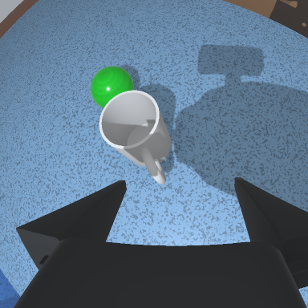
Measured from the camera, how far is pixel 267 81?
0.905ft

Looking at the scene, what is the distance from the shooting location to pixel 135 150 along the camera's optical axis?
0.678ft

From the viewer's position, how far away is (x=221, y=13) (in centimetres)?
33.8

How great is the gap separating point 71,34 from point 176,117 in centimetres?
36.2

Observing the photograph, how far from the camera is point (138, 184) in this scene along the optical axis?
279 mm

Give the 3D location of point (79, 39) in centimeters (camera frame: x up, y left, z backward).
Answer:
(25.9, 18.7, -39.9)

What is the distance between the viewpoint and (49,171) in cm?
31.9

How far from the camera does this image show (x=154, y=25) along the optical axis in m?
0.360

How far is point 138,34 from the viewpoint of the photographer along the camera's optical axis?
36.0 centimetres

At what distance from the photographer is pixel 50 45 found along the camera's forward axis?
1.390 ft

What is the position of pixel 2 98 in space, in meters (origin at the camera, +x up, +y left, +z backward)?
(0.134, 0.405, -0.415)

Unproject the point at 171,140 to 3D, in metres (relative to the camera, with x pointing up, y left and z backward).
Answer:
(0.019, -0.024, -0.285)

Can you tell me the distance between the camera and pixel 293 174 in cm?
23.2
